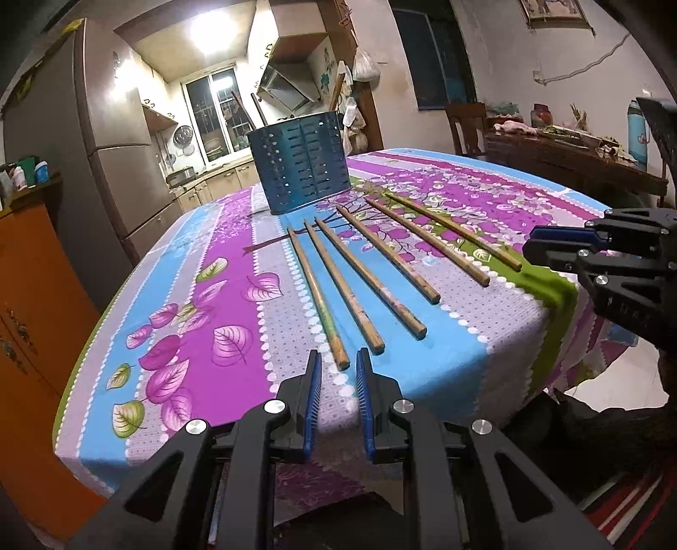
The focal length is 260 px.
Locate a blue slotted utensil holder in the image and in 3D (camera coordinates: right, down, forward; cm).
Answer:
(302, 163), at (-5.4, -19.2, 36.5)

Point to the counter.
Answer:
[220, 380]

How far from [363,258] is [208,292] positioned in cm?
15.8

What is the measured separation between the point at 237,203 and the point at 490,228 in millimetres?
540

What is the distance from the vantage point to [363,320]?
160 millimetres

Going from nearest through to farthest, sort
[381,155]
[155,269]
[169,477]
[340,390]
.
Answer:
[169,477], [340,390], [155,269], [381,155]

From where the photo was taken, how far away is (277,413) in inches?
2.79

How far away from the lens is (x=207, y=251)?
0.348 meters

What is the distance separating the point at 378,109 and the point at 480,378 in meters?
1.740

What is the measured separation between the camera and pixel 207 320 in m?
0.205

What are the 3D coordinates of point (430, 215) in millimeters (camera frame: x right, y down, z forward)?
(103, -81, 269)

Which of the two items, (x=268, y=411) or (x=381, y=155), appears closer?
(x=268, y=411)

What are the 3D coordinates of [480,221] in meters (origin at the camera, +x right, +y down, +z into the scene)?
(0.152, -0.071, 0.242)

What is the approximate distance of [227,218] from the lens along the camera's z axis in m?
0.476

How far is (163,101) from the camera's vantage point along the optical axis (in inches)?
71.94

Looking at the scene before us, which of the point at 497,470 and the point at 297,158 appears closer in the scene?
the point at 497,470

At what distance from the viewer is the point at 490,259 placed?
18.8cm

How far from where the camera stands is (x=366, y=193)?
389mm

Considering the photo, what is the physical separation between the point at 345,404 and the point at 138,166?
4.029 feet
